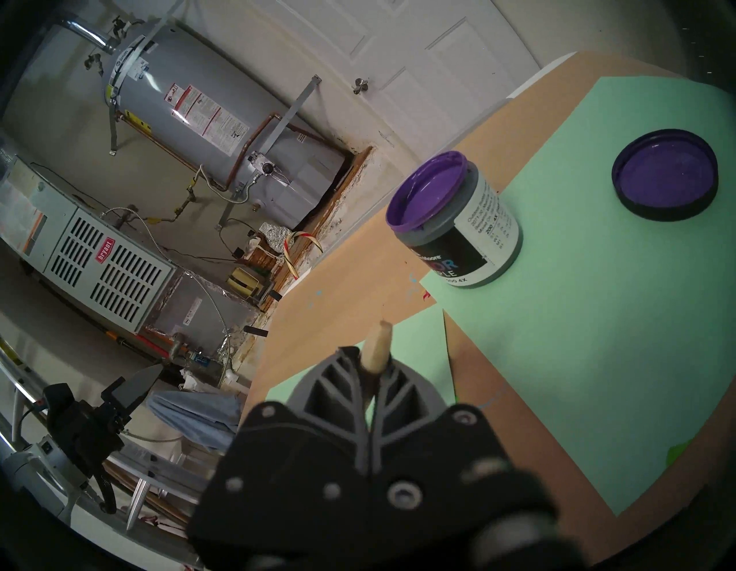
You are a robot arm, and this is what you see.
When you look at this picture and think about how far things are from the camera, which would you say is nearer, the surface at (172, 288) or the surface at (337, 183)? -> the surface at (172, 288)
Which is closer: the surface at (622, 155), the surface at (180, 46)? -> the surface at (622, 155)
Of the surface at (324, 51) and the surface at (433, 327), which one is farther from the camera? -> the surface at (324, 51)
